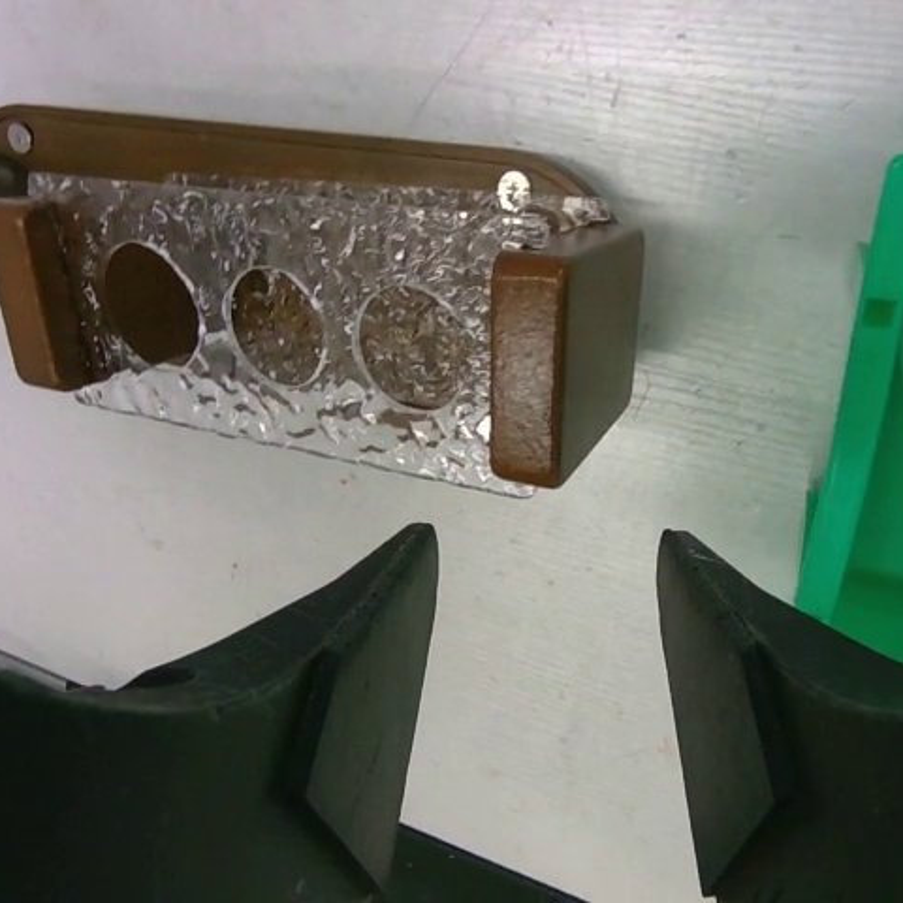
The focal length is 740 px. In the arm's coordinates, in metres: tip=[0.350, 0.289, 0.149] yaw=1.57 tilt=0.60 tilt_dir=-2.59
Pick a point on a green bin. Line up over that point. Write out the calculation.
Green bin: pixel (845, 471)
Going straight down, the gripper lands at: (679, 370)
Gap right in the image ≈ 0.058 m
Gap up in the image ≈ -0.002 m
Image right, in the arm's axes = (cos(yaw), sin(yaw)) = (cos(1.57), sin(1.57)) = (0.001, 1.000)
Image up, in the arm's axes = (-sin(yaw), cos(yaw)) = (-1.000, 0.001)
Move = gap right × image right + gap up × image up = 0.058 × (0.001, 1.000) + (-0.002) × (-1.000, 0.001) = (0.002, 0.058) m
New position = tip + move = (0.350, 0.289) + (0.002, 0.058) = (0.352, 0.347) m
Distance to move = √(0.002² + 0.058²) = 0.058 m
Lined up before the move (within 0.02 m)? 0.058 ≥ 0.02, so no
